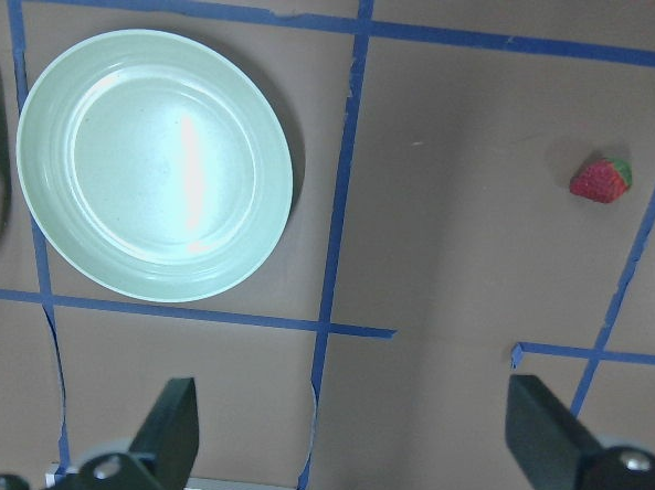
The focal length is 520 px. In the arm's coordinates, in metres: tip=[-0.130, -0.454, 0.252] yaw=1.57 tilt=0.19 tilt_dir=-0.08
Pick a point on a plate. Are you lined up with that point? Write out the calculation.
Plate: at (156, 170)
Spot straight below the gripper: (340, 187)
Error right in the picture ~ -0.136 m
Error up in the picture ~ 0.016 m
Picture right, in the arm's axes = (cos(yaw), sin(yaw)) = (cos(1.57), sin(1.57)) = (0.001, 1.000)
Picture up, in the arm's axes = (-sin(yaw), cos(yaw)) = (-1.000, 0.001)
Move = error right * picture right + error up * picture up = -0.136 * (0.001, 1.000) + 0.016 * (-1.000, 0.001) = (-0.016, -0.136) m
New position = tip + move = (-0.130, -0.454) + (-0.016, -0.136) = (-0.146, -0.590) m
Length of the move = sqrt((-0.016)**2 + (-0.136)**2) = 0.137 m
Lined up (within 0.02 m)? 0.137 >= 0.02, so no
